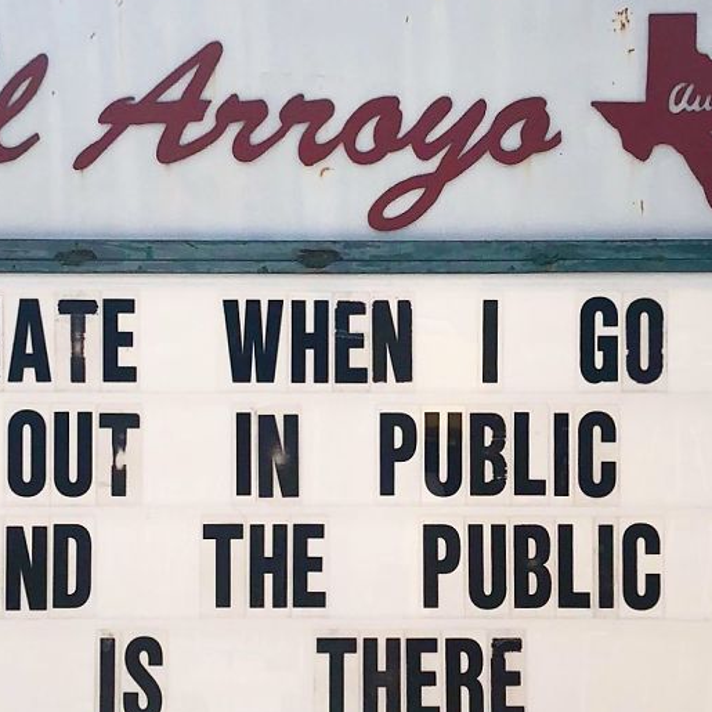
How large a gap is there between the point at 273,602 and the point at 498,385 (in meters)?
1.16

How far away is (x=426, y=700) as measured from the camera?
14.5 ft

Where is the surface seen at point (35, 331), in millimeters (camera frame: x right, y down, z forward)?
(-1178, -92, 4345)

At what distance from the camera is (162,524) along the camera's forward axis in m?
4.36

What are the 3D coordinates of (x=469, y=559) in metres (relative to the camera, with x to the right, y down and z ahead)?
(0.42, 0.75, 4.41)

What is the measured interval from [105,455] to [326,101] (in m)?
1.53

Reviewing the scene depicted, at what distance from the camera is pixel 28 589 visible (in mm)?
4358

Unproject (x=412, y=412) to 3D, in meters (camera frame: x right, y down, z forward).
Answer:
(0.21, 0.21, 4.40)

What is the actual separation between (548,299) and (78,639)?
7.06 ft

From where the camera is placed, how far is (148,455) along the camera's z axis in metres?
4.35

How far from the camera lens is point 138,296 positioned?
436cm

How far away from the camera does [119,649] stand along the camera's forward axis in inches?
173

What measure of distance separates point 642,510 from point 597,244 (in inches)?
39.4

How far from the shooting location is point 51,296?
14.3 ft

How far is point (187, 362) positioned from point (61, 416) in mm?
502

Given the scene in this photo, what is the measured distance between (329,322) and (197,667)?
1.37 m

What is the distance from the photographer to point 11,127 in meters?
4.36

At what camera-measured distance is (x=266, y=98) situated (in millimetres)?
4389
